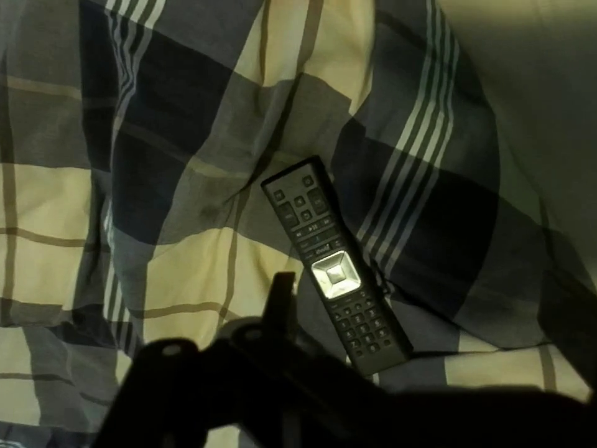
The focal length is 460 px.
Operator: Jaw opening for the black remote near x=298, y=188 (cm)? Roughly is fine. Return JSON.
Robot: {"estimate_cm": 4}
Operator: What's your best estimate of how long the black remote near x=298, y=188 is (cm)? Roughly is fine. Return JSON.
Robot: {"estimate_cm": 18}
